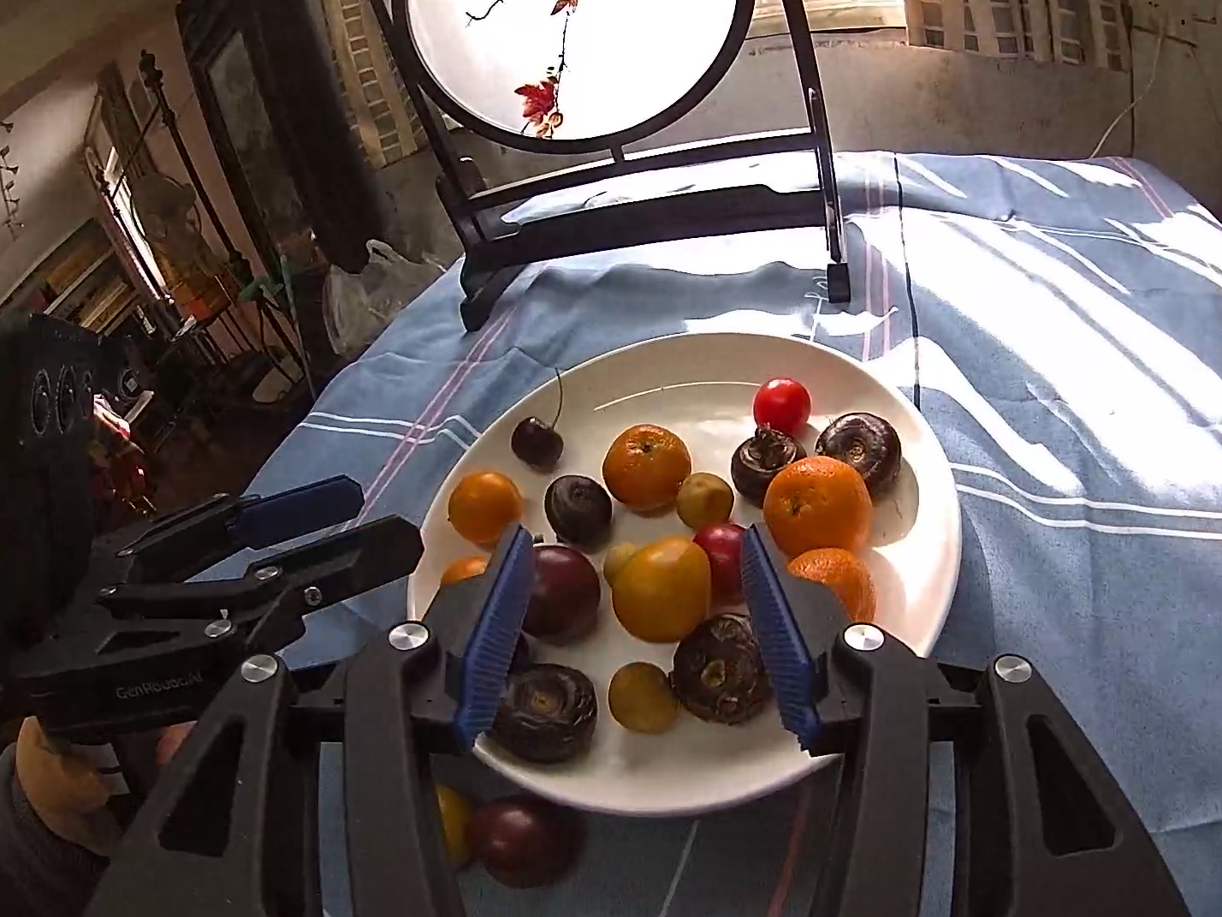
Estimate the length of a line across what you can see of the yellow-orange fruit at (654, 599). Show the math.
Physical size ≈ 4.4 cm
Edge pixels: (624, 628), (705, 553)
Apparent size = √((705 − 624)² + (628 − 553)²) = 110 px
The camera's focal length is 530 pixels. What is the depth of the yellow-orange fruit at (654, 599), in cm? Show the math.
Depth = focal length × physical size ÷ apparent size = 530 × 4.4 ÷ 110 = 21.2 cm
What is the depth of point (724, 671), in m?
0.169
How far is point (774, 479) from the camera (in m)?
0.212
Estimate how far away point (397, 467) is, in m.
0.361
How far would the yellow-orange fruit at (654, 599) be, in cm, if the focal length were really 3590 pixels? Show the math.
Depth = focal length × physical size ÷ apparent size = 3590 × 4.4 ÷ 110 = 143.6 cm
